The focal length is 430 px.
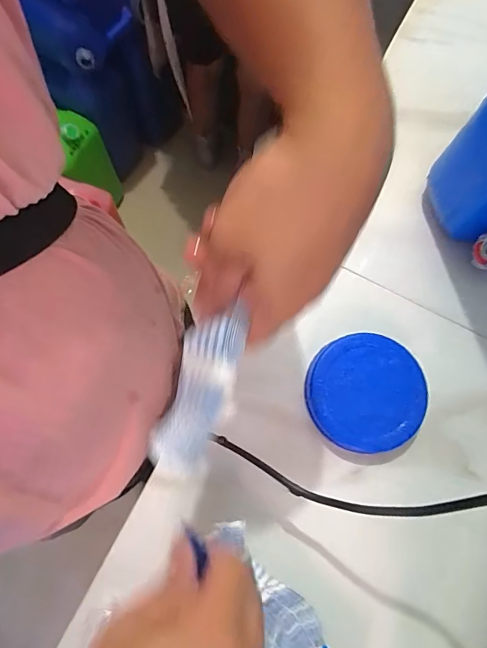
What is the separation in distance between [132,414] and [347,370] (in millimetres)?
216

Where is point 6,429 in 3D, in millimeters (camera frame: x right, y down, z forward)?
(-145, 65, 264)

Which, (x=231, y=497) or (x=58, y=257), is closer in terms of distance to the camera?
(x=58, y=257)

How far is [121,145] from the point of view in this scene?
1.488 m

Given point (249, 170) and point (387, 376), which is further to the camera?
point (387, 376)

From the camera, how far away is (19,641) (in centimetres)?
98.1

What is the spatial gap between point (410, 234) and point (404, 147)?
0.113 metres

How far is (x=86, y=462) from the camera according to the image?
34.8 cm

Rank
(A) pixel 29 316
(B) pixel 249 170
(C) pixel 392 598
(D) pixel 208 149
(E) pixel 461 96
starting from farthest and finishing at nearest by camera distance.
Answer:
(D) pixel 208 149 > (E) pixel 461 96 > (C) pixel 392 598 > (A) pixel 29 316 > (B) pixel 249 170

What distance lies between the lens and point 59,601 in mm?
1082

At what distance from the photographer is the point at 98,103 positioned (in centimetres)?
131.9

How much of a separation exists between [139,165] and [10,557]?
4.144 feet

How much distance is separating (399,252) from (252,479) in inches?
12.32

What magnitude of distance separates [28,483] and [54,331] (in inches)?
4.51

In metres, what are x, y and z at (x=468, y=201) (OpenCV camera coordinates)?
(0.223, -0.121, 0.429)

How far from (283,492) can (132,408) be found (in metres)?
0.179

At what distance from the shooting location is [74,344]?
28.8cm

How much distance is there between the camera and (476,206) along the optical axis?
42.3 cm

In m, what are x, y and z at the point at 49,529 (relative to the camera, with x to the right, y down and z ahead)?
(-0.156, 0.166, 0.349)

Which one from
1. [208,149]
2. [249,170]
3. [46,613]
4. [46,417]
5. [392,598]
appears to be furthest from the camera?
[208,149]

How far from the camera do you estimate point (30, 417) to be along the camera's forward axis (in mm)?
276

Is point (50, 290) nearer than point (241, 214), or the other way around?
point (241, 214)

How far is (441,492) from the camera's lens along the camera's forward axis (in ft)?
1.416
